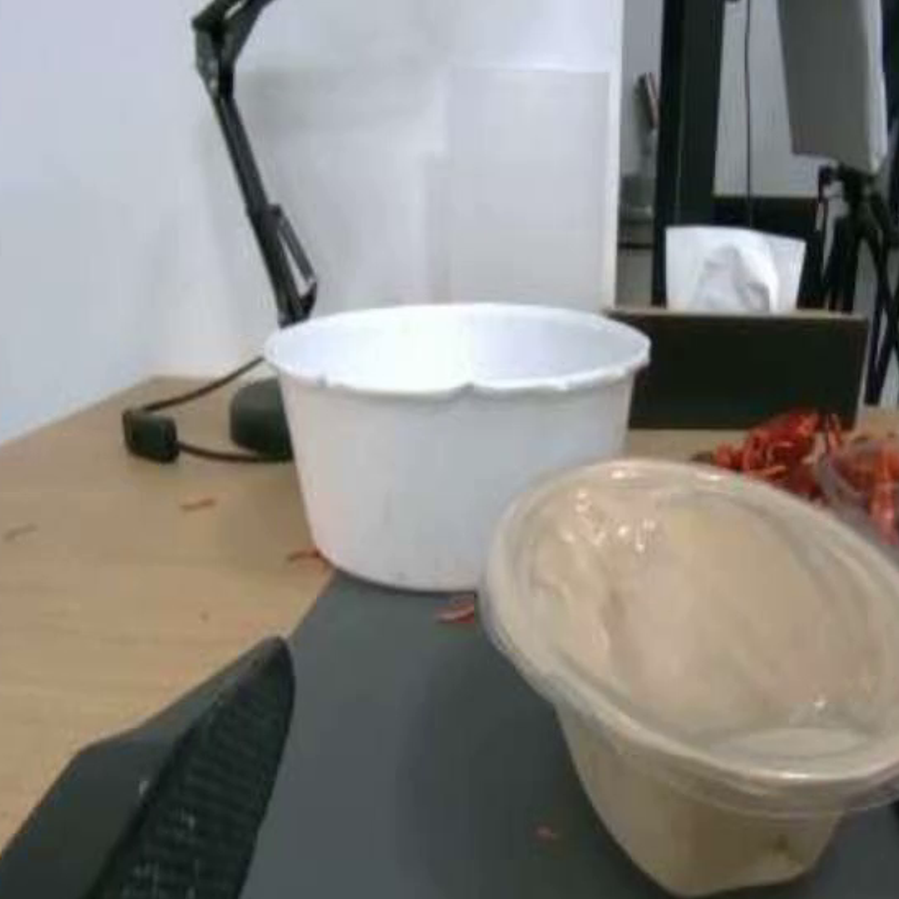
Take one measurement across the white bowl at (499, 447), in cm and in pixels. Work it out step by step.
True size ≈ 17.7 cm
Opposite edges: (294, 447), (620, 447)
Size in pixels = 620 − 294 = 326 px
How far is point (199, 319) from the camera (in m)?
0.826
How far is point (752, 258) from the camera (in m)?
0.727
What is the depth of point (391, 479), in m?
0.400
